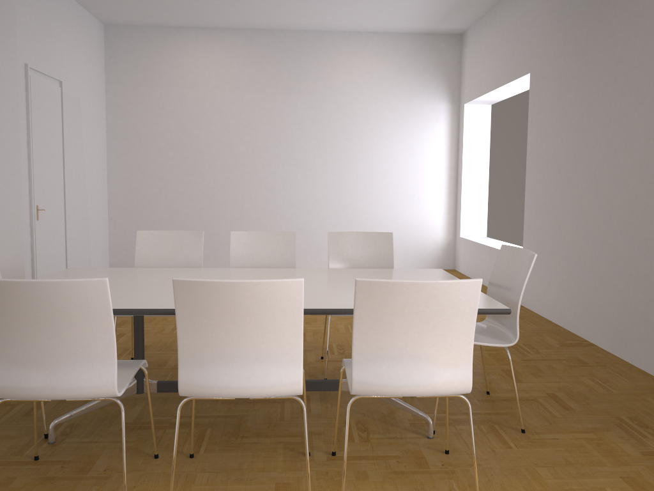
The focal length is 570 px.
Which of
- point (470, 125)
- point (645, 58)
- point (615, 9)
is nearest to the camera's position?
point (645, 58)

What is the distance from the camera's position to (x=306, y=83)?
327 inches

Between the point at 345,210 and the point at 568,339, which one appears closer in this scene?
the point at 568,339

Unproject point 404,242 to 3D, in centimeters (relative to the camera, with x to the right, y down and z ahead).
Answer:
(118, 14, 858)

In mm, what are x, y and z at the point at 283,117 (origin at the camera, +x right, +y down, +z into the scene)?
(-633, -1698, 8321)

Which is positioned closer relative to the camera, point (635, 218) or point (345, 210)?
point (635, 218)

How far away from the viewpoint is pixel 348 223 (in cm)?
851

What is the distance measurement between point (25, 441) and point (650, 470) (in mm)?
2945

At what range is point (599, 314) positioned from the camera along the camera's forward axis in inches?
179

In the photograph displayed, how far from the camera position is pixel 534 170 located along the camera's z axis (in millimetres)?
5780

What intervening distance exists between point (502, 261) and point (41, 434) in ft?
8.67

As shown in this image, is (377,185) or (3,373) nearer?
(3,373)

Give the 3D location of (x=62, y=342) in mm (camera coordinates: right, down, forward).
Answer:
(-971, 398, 2076)

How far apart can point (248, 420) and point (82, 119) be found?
5.63 m

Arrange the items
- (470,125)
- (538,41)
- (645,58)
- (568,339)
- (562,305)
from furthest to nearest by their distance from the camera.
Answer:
(470,125), (538,41), (562,305), (568,339), (645,58)

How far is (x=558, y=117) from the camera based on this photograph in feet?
17.3

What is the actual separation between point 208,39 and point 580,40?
5.22 meters

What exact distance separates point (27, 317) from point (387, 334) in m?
1.31

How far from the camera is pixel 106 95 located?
26.8 ft

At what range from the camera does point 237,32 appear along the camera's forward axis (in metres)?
8.18

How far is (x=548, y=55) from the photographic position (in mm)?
5489

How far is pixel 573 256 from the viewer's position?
16.3 feet

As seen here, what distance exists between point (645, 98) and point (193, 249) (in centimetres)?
334
